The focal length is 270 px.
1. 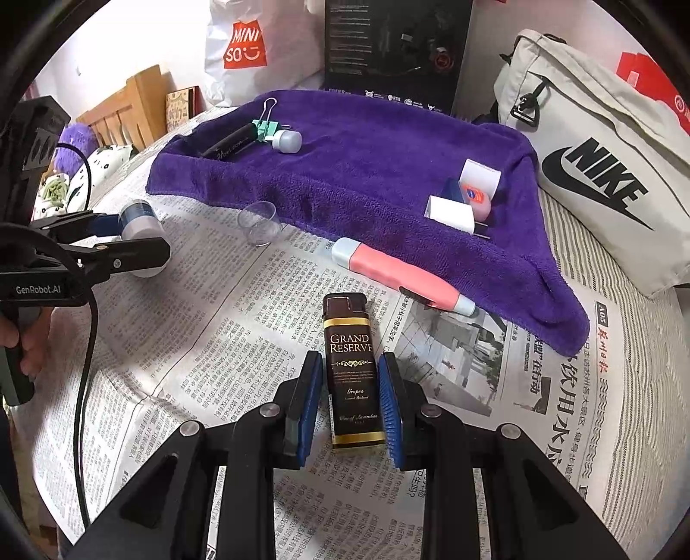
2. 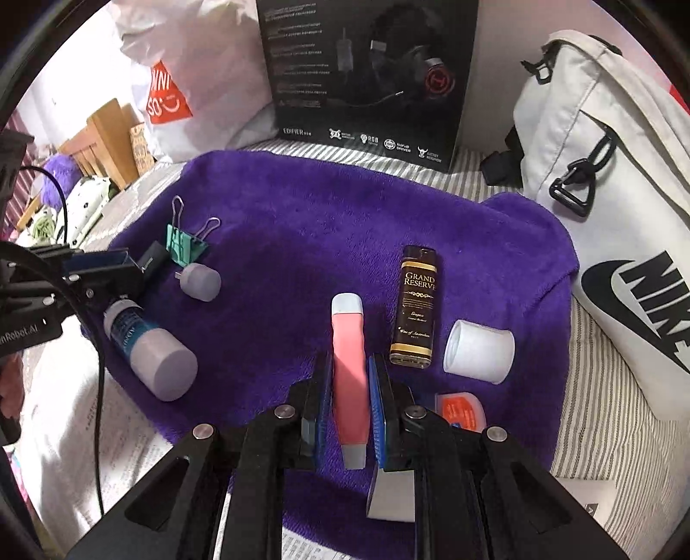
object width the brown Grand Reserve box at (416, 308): 0.9 in
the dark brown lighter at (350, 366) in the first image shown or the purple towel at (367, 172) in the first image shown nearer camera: The dark brown lighter
